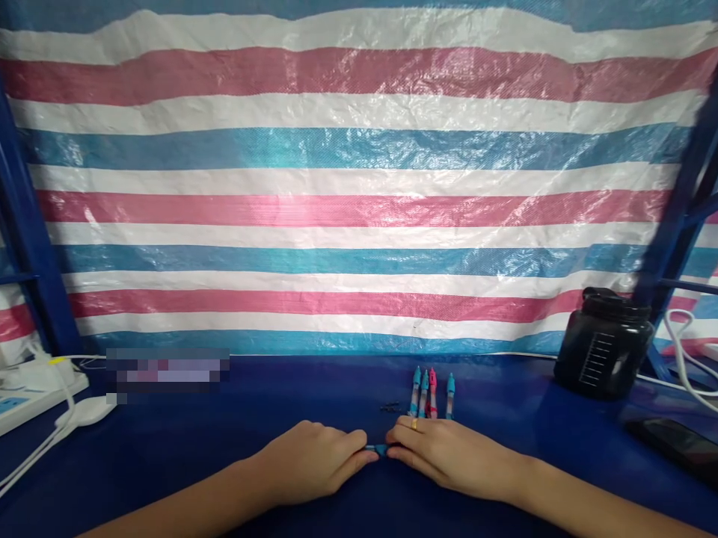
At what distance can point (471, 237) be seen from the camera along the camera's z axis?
0.49 metres

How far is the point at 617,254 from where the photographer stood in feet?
1.65

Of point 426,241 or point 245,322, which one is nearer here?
point 426,241

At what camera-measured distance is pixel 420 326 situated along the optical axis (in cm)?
53.3

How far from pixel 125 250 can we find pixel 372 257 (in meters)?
0.52

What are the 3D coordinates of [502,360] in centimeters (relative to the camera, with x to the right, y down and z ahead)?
(31.9, 26.9, 54.3)

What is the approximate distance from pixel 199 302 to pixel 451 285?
23.10 inches

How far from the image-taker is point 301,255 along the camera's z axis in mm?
491

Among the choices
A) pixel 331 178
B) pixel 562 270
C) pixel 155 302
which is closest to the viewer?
pixel 331 178

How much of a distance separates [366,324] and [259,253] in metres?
0.32

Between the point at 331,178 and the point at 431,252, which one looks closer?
the point at 331,178

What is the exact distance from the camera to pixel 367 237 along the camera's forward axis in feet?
1.54

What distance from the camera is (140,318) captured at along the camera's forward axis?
1.794 feet

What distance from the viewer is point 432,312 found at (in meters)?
0.53

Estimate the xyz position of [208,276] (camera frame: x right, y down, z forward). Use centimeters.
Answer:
(-34.0, 2.4, 53.4)

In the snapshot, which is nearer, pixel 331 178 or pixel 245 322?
pixel 331 178

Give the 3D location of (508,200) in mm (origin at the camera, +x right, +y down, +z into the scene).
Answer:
(289, -176, 468)

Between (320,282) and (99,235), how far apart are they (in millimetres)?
469

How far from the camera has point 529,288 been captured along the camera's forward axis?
1.599 ft

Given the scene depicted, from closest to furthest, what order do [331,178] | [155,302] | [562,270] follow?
[331,178] < [562,270] < [155,302]

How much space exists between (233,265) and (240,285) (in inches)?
2.48

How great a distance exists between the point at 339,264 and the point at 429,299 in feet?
0.73

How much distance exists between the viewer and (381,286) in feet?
1.74
